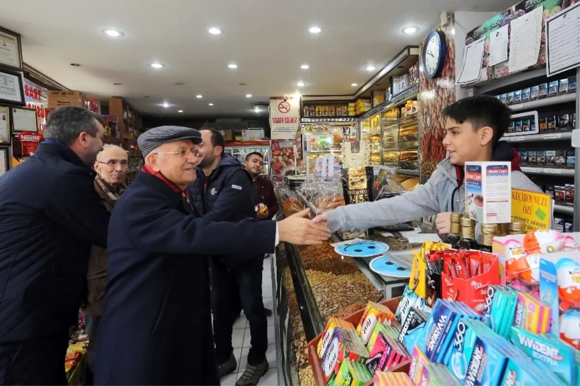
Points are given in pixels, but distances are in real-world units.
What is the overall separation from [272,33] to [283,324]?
381cm

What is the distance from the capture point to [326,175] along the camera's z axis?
3.31m

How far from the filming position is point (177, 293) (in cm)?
145

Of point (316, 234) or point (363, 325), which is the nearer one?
point (363, 325)

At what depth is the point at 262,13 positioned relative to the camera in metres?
4.03

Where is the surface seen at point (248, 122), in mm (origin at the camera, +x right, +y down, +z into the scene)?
(-1655, -2774, 13656)

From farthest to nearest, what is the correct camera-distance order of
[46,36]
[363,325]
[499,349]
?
1. [46,36]
2. [363,325]
3. [499,349]

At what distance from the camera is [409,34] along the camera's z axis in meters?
4.85

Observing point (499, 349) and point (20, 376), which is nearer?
point (499, 349)

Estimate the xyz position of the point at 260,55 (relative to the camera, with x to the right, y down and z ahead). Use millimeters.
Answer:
(-473, -2230, 5586)

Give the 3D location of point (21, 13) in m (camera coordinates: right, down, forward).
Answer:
(-3.06, -2.05, 3.93)

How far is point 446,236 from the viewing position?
161 centimetres

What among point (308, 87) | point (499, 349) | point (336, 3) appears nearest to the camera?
point (499, 349)

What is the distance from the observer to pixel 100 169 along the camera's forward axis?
269 centimetres

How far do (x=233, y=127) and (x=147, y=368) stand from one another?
1234cm

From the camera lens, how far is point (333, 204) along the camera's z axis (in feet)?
8.02

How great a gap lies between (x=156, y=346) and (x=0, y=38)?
4.93 m

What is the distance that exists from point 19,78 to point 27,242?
3940 millimetres

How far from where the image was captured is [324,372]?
3.43 ft

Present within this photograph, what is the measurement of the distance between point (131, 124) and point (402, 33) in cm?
848

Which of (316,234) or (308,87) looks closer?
(316,234)

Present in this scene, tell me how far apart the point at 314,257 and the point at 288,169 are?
16.9 ft

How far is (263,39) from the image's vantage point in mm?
4871
